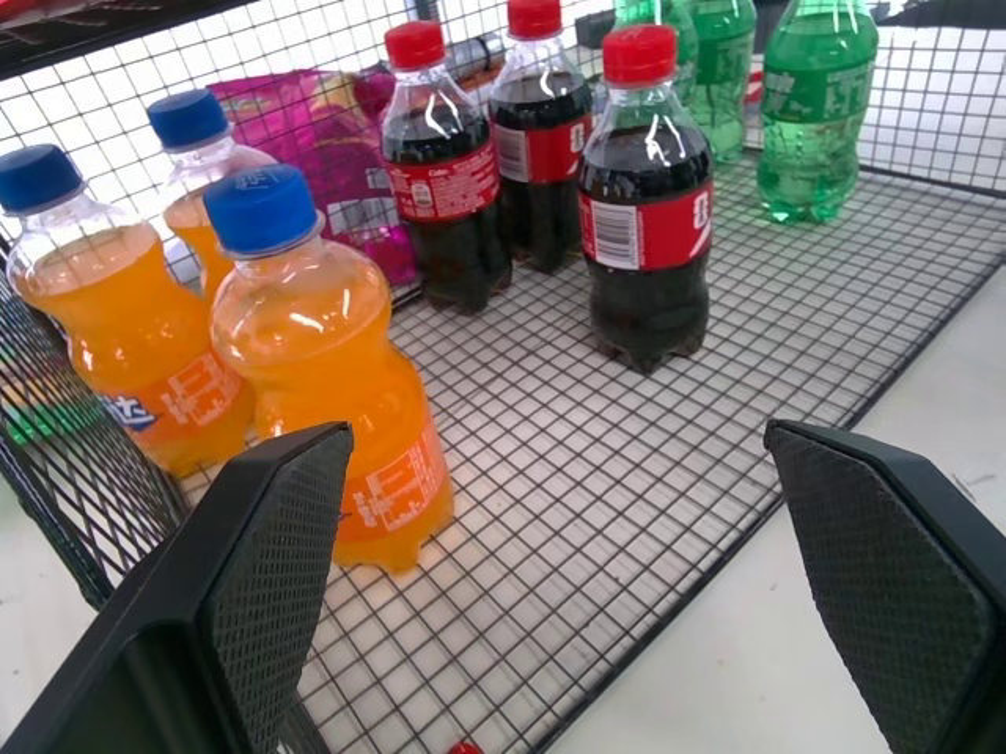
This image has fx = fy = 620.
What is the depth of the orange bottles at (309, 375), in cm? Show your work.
Physical size ≈ 4.8 cm
Edge pixels: (255, 395), (394, 346)
Size in the image = sqrt((394 - 255)^2 + (395 - 346)^2) = 147 px
Distance = focal length * physical size / size in the image = 620 * 4.8 / 147 = 20.2 cm
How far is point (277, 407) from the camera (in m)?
0.200
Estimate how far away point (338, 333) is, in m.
0.187
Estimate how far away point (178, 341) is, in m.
0.276
